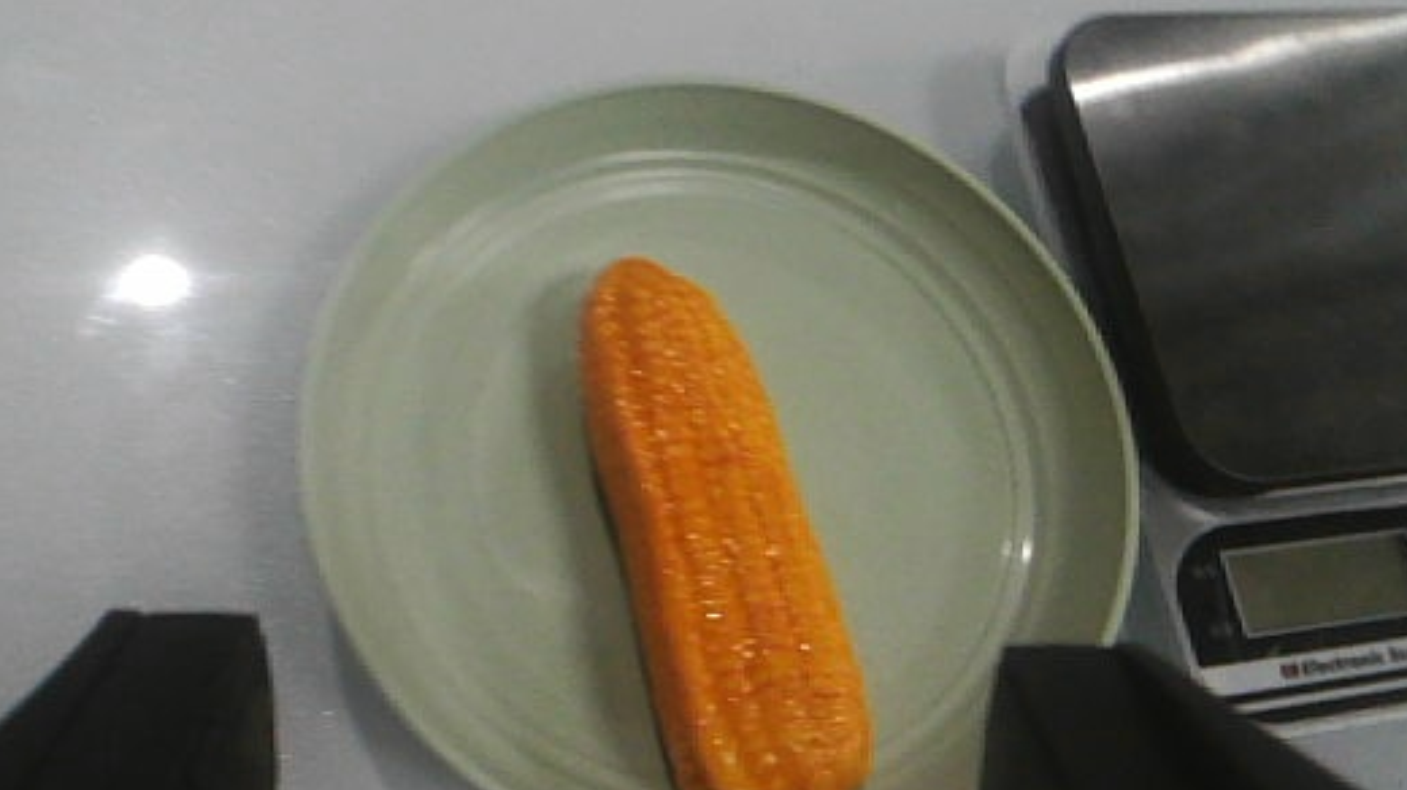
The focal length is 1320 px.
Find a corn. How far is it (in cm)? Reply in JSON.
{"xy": [723, 542], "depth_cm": 28.2}
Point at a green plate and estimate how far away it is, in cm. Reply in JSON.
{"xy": [428, 258], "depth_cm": 32.3}
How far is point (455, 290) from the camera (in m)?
0.33
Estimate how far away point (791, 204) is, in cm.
35.7
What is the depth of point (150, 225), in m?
0.33
